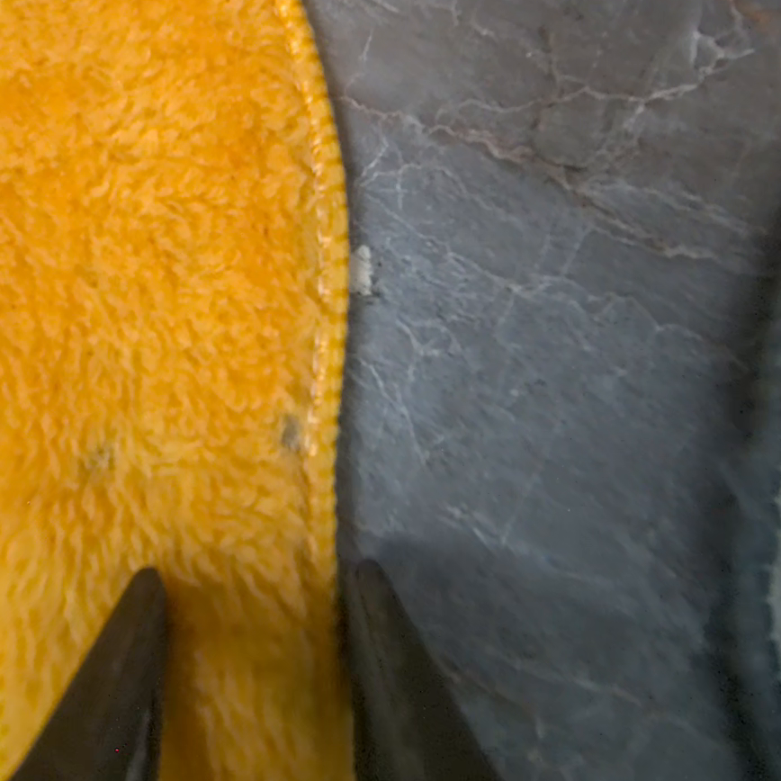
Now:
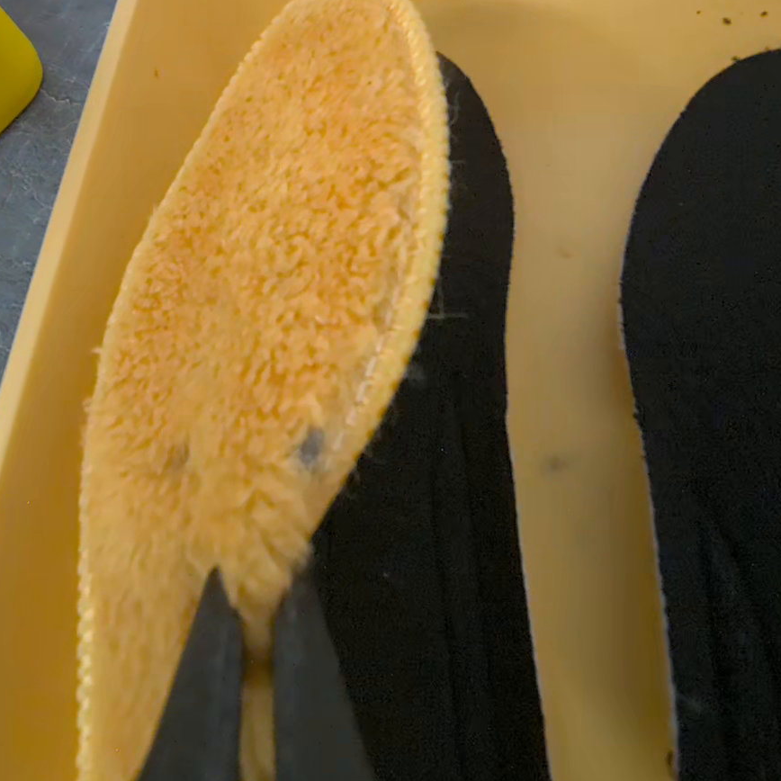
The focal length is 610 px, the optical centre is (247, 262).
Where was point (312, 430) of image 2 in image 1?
moved
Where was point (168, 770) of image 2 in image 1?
on the gripper
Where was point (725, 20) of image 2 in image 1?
out of view
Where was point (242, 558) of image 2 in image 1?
moved
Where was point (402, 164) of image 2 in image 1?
moved
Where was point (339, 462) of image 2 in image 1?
moved
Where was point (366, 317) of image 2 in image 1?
moved
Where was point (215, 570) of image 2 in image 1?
moved
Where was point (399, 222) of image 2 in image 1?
moved
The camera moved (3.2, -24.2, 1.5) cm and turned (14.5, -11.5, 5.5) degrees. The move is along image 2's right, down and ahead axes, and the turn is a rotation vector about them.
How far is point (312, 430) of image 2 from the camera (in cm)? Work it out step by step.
Same point in image 1: it moved, so can't triangulate
Depth by eye ~ 8.5 cm
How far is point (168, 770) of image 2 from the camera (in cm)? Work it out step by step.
Same point in image 1: it moves with the camera, so can't triangulate
Depth by eye ~ 6.1 cm
